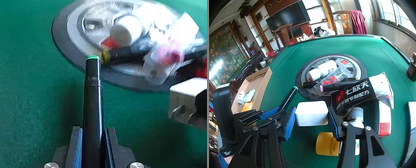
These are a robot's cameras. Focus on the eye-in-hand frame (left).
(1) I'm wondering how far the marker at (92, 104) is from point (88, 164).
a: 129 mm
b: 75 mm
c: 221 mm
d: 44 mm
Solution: d
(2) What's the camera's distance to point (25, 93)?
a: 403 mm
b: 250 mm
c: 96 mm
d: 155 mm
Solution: d
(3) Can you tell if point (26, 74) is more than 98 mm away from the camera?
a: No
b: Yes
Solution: b
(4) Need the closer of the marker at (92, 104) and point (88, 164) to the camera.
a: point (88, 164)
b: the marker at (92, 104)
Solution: a
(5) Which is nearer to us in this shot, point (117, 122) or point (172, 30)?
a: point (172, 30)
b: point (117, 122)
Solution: b
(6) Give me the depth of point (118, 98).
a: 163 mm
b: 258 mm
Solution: a
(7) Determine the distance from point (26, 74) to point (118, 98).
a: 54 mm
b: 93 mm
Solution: b
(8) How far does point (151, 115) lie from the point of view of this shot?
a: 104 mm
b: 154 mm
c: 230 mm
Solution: b
